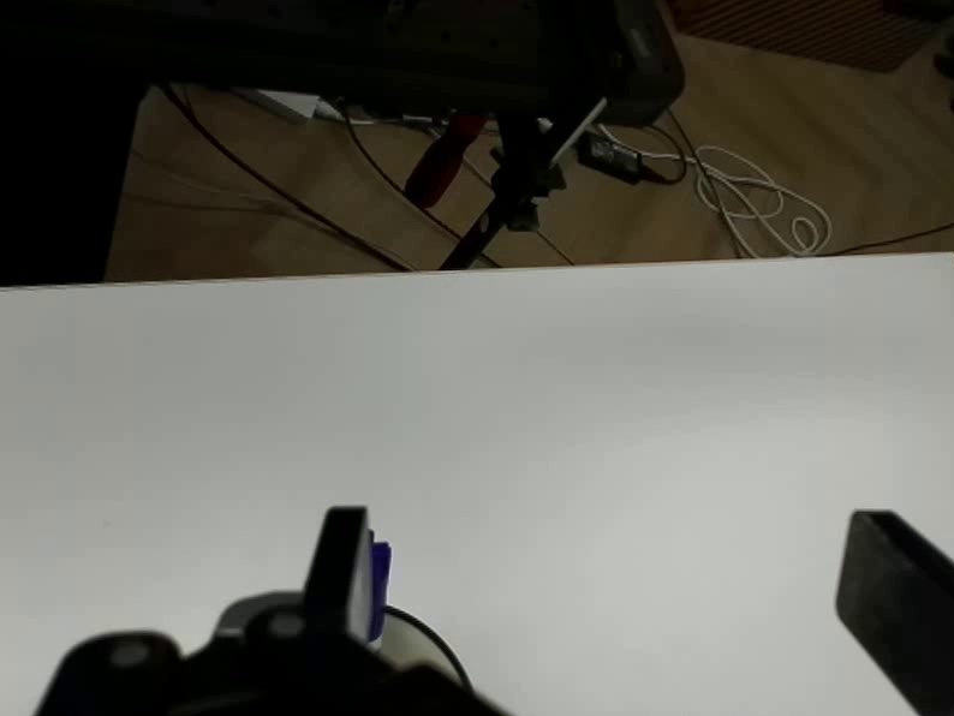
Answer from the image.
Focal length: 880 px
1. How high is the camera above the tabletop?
0.388 m
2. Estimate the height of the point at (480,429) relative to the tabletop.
0.000 m
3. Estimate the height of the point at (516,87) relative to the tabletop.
0.078 m
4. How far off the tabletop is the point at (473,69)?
0.086 m
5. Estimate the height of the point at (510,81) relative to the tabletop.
0.081 m
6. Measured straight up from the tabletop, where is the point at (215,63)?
0.070 m
